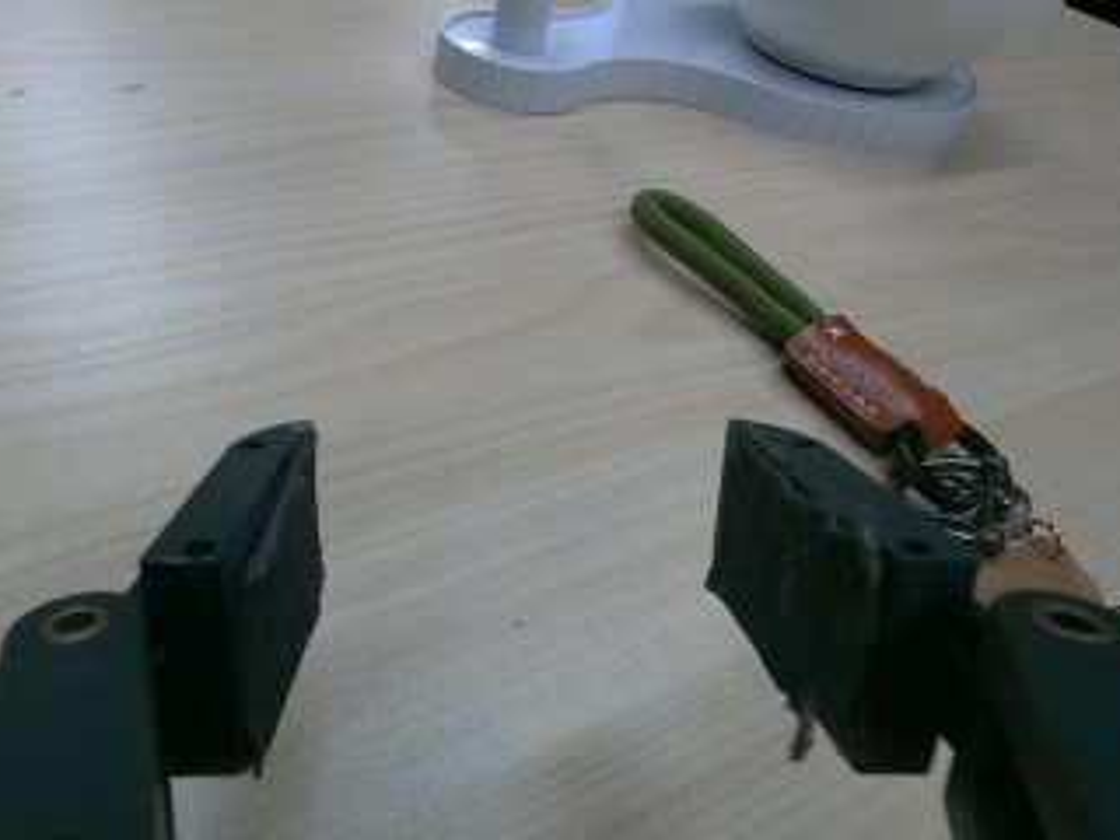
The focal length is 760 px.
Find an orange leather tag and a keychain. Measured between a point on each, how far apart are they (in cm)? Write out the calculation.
Orange leather tag: at (859, 376), depth ≈ 17.6 cm
Keychain: at (950, 467), depth ≈ 16.4 cm
Offset in the image plane ≈ 2.5 cm
Depth offset = 17.6 − 16.4 = 1.2 cm
Total distance = √(offset in the image plane² + depth offset²) = √(2.5² + 1.2²) = 2.8 cm
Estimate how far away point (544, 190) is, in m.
0.235
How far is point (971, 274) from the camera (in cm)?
24.1
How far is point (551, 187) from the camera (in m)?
0.237
